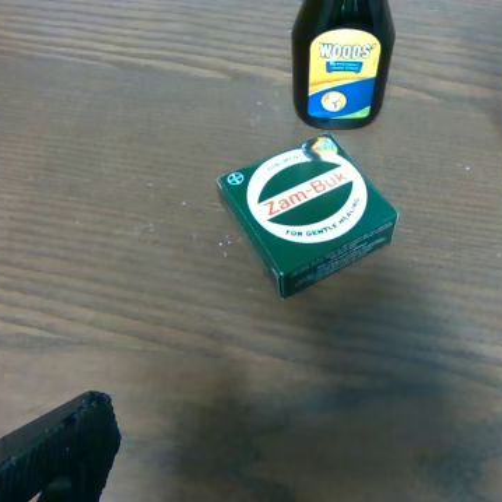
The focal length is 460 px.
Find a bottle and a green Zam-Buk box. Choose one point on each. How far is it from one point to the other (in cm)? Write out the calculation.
Bottle: pixel (343, 30), depth ≈ 21.9 cm
Green Zam-Buk box: pixel (315, 216), depth ≈ 20.9 cm
Offset in the image plane ≈ 9.2 cm
Depth offset = 21.9 - 20.9 = 1.0 cm
Total distance = sqrt(offset in the image plane^2 + depth offset^2) = sqrt(9.2^2 + 1.0^2) = 9.3 cm
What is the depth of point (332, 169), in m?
0.222
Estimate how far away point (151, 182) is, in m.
0.248
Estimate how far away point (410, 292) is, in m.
0.218
